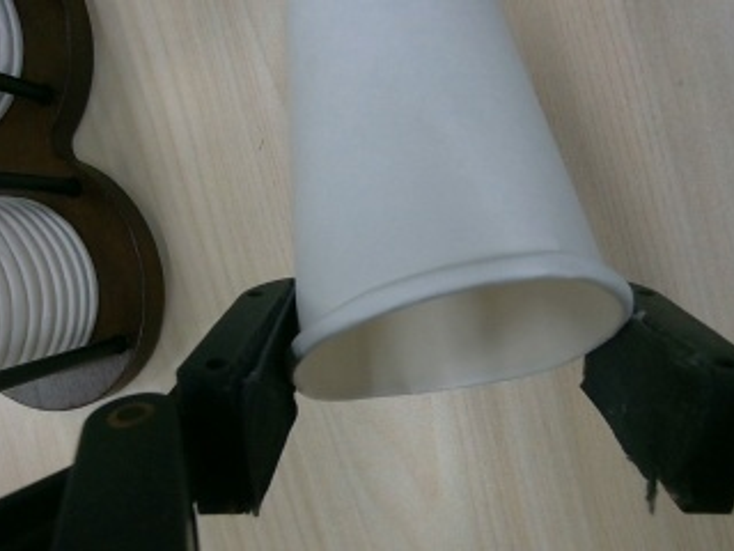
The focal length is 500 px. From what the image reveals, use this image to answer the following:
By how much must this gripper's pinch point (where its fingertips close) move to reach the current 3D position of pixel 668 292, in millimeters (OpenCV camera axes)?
(78, -2, 39)

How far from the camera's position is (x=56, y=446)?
235 mm

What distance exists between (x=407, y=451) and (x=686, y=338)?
133 millimetres

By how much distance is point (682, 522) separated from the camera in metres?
0.156

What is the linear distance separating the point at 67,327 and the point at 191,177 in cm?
7.2

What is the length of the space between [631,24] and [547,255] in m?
0.129

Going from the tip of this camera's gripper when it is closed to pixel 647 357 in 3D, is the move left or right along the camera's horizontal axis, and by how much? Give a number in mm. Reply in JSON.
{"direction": "right", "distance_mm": 24}

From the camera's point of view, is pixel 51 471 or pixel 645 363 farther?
pixel 51 471

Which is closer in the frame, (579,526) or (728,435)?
(728,435)

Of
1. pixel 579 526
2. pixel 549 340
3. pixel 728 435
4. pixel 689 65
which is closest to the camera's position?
pixel 728 435

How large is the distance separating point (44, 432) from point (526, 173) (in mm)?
252

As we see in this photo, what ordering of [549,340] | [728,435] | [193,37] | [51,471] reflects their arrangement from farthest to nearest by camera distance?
[51,471], [193,37], [549,340], [728,435]

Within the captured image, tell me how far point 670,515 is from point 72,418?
243 mm

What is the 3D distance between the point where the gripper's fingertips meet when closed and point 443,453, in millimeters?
88

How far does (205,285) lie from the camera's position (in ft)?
0.666

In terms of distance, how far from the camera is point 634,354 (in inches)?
2.95

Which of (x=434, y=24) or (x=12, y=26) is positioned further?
(x=12, y=26)

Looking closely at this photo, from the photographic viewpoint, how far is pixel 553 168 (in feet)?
0.238

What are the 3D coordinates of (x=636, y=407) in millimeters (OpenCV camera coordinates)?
(43, 21, 76)

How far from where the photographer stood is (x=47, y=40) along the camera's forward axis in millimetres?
201

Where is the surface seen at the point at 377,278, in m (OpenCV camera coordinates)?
(0.001, 0.000, 0.064)

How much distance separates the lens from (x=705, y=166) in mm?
145

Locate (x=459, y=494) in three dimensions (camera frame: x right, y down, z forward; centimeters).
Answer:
(3.4, 8.0, 17.9)

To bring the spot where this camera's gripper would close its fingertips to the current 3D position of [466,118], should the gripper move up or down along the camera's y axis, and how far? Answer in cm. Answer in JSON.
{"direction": "up", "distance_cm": 3.0}

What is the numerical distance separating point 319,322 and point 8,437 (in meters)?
0.246

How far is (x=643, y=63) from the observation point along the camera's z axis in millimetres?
148

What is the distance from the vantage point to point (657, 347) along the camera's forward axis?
6.9cm
